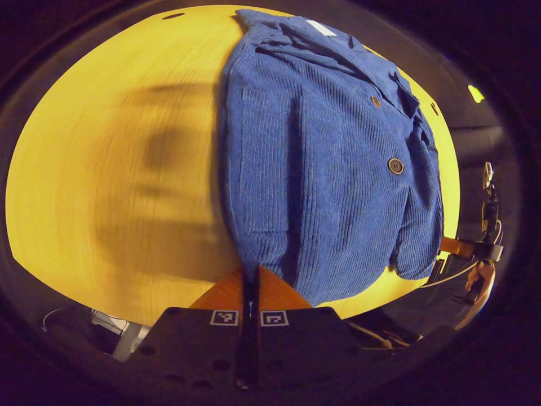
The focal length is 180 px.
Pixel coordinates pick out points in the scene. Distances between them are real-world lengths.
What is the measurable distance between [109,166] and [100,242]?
8.2cm

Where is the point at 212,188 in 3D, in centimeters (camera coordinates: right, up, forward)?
(-4.5, 1.3, 13.4)

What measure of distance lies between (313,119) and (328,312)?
0.516 ft

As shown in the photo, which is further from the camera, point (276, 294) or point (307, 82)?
point (307, 82)

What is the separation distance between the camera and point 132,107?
111 mm

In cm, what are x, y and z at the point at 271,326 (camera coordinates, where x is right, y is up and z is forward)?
(0.2, -6.2, 6.2)

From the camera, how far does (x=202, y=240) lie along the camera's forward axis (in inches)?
5.27

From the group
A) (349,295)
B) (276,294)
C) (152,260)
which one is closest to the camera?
(276,294)

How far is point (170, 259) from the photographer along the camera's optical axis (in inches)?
5.01

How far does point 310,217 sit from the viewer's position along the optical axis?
0.14 meters

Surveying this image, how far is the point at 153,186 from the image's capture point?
0.12 metres

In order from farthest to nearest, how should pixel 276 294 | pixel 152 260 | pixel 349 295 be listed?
pixel 349 295 → pixel 152 260 → pixel 276 294

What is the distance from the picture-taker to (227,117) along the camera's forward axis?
0.13m

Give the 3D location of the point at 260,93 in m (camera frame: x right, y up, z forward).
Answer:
(-0.006, 0.109, 0.131)

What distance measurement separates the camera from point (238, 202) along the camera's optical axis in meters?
0.13

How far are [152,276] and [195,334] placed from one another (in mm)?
104

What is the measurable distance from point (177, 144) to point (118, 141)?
0.06 metres

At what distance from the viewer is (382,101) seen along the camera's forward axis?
0.17m

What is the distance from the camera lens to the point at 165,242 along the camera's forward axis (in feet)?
0.41

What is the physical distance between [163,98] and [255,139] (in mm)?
103

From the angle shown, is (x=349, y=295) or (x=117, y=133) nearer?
(x=117, y=133)

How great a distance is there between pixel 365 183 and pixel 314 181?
0.188ft

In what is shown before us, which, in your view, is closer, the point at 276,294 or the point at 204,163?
the point at 276,294
